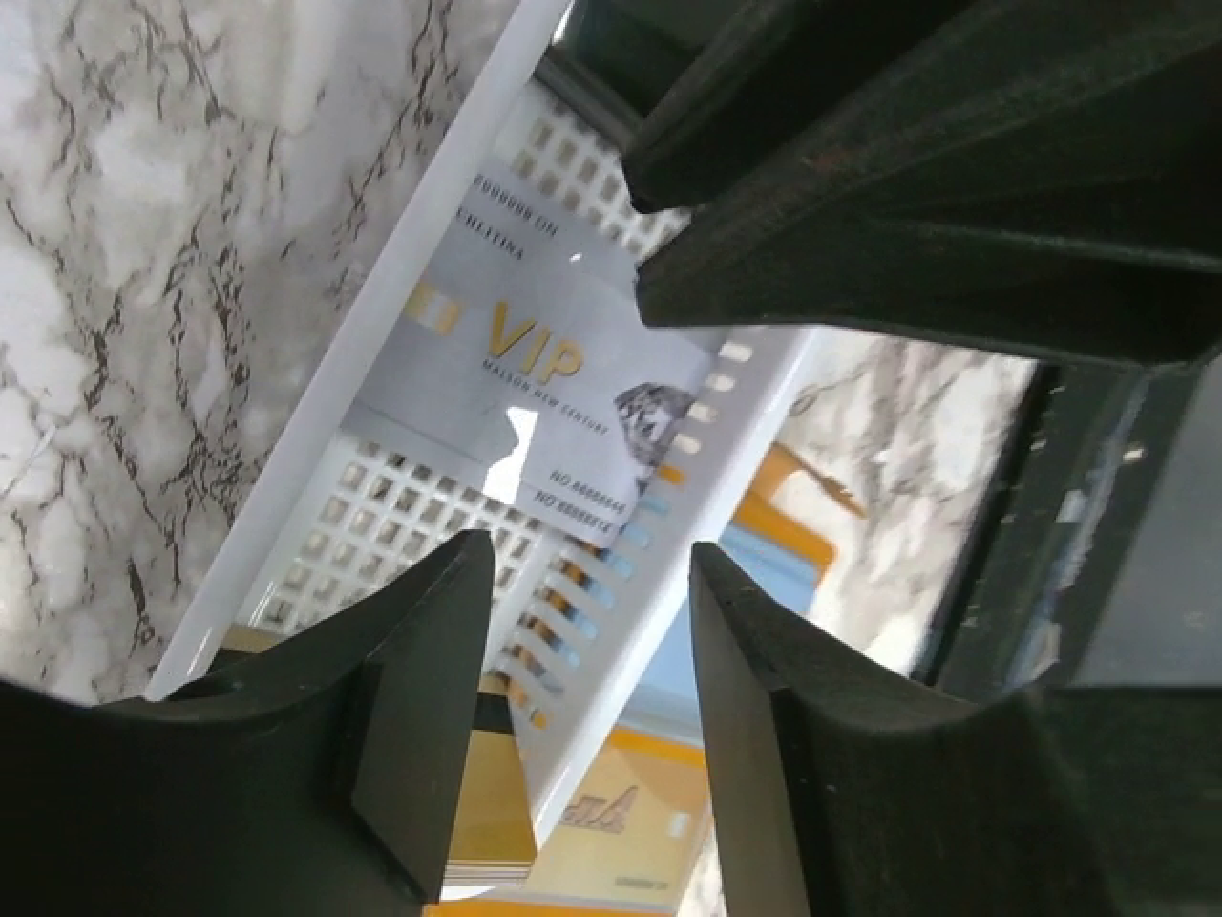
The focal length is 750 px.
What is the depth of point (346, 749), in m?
0.076
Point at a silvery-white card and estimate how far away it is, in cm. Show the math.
Pixel: (520, 381)
Endpoints: (477, 487), (608, 241)
Size in the image = √((608 − 477)² + (487 − 241)²) = 279 px
Actual size ≈ 7.3 cm
Distance = focal length × actual size / size in the image = 750 × 7.3 / 279 = 19.6 cm
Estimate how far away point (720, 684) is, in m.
0.110
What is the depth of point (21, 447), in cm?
15.1
